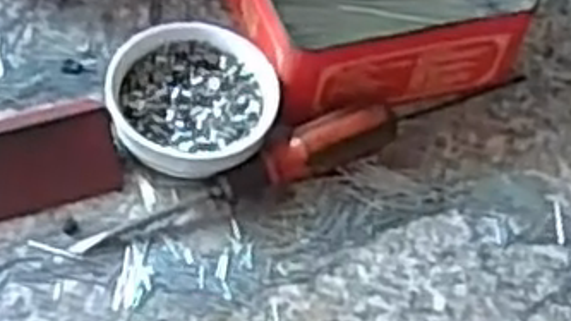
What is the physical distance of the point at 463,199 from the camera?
0.490m

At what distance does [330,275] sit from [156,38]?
5.19 inches

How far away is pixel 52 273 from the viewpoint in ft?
1.443

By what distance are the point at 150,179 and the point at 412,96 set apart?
0.417ft

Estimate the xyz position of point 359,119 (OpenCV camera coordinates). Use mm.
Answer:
(31, -17, 478)

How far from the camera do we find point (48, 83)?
497 millimetres

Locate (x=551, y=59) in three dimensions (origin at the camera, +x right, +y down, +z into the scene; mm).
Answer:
(129, -49, 550)

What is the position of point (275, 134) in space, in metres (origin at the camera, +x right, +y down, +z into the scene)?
(-0.005, -0.011, 0.471)

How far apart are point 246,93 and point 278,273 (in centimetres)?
8.2

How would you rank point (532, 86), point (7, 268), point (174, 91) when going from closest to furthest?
point (7, 268), point (174, 91), point (532, 86)

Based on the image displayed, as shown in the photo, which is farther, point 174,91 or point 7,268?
point 174,91

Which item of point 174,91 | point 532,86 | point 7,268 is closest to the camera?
point 7,268

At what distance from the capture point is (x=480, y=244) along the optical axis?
0.477 m

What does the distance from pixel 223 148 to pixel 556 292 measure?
15.2 centimetres

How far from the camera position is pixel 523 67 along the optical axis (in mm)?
544

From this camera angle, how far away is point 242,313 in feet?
1.450

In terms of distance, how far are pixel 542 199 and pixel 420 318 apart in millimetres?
86

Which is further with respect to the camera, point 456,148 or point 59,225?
point 456,148

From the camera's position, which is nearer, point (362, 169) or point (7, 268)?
point (7, 268)

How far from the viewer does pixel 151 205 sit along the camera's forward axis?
46.7 centimetres

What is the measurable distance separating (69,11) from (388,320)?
21.3cm

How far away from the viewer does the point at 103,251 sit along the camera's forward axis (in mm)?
449

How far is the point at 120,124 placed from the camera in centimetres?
46.1
